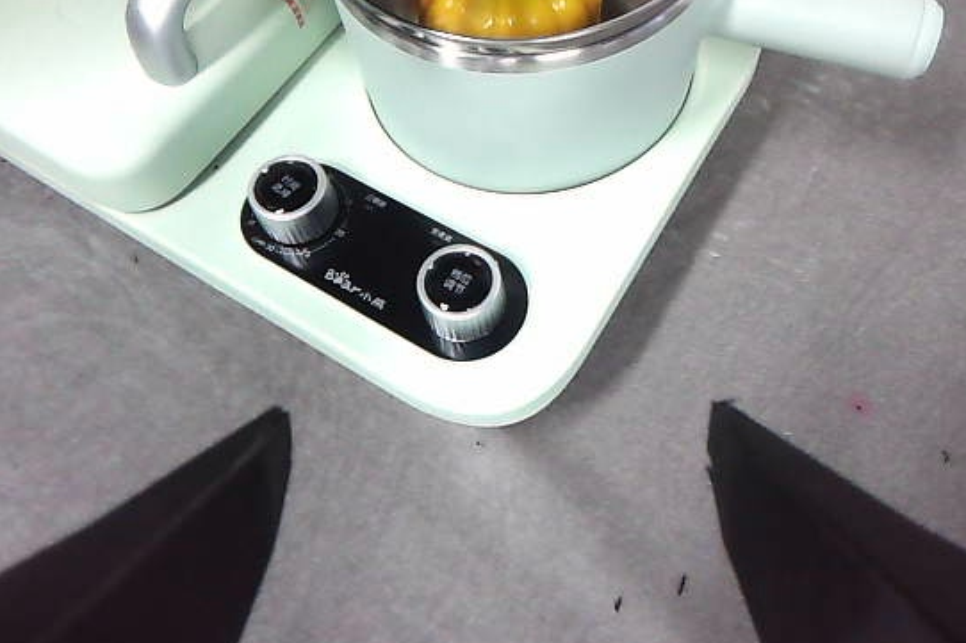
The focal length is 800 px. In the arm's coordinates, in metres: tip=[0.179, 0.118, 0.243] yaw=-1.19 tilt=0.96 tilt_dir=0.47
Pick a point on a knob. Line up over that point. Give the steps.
Knob: at (458, 276)
Going straight down, the gripper lands at: (565, 637)
Error right in the picture ≈ -0.032 m
Error up in the picture ≈ 0.113 m
Picture right, in the arm's axes = (cos(yaw), sin(yaw)) = (cos(-1.19), sin(-1.19)) = (0.372, -0.928)
Picture up, in the arm's axes = (-sin(yaw), cos(yaw)) = (0.928, 0.372)
Move = error right * picture right + error up * picture up = -0.032 * (0.372, -0.928) + 0.113 * (0.928, 0.372) = (0.093, 0.072) m
Target = tip + move = (0.179, 0.118) + (0.093, 0.072) = (0.272, 0.190) m
Length of the move = sqrt(0.093^2 + 0.072^2) = 0.118 m
Lined up before the move (within 0.02 m)? 0.118 >= 0.02, so no
